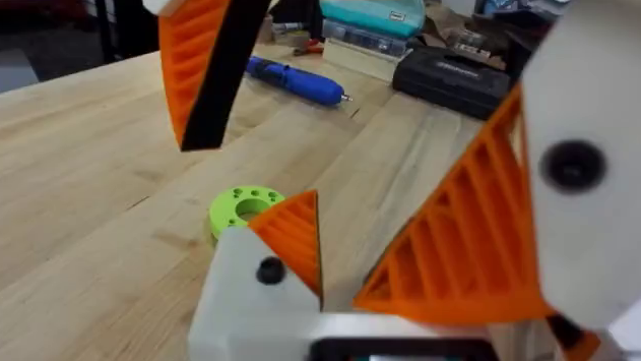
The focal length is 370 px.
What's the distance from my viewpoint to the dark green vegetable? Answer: This photo doesn't show any dark green vegetable.
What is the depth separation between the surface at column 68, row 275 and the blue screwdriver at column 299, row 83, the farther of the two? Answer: 13.2 inches.
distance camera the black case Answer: 27.6 inches.
